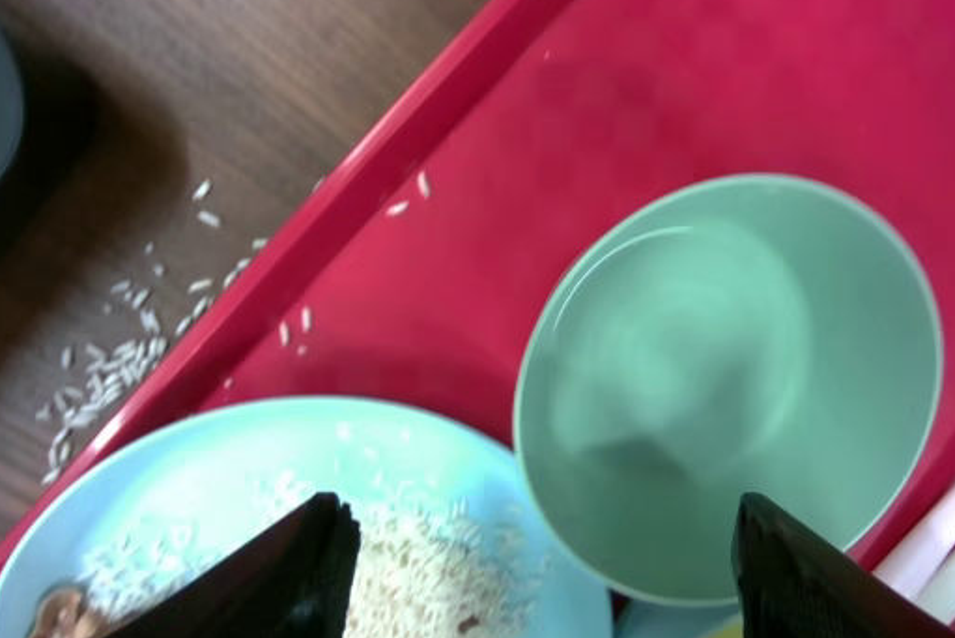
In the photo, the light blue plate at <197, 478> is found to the left of the gripper.
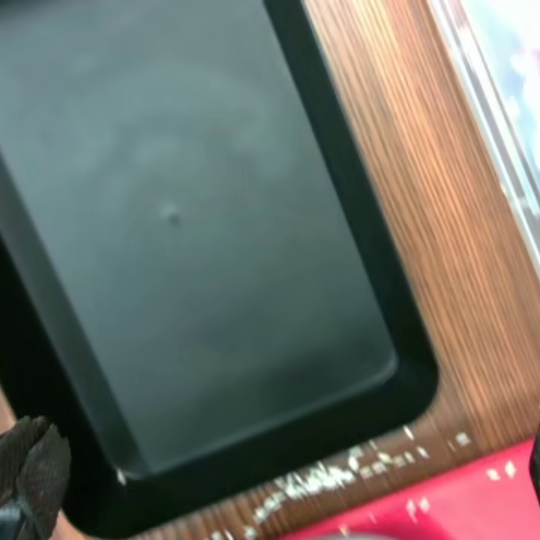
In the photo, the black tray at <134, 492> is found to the left of the gripper.
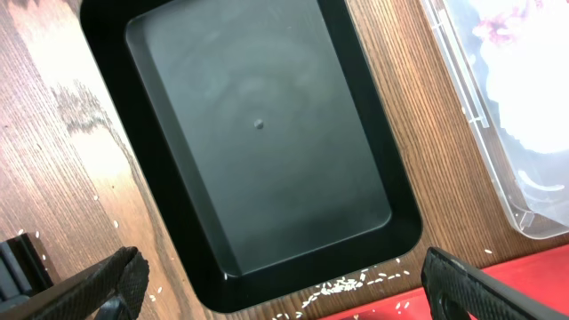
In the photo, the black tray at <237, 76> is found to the left of the gripper.
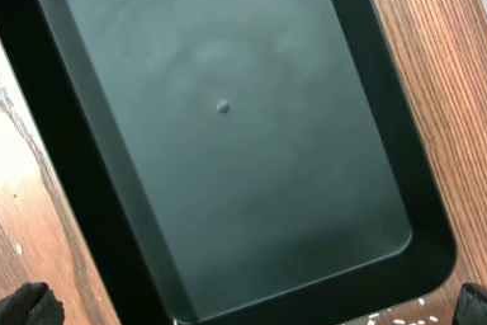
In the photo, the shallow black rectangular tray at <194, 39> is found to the left of the gripper.
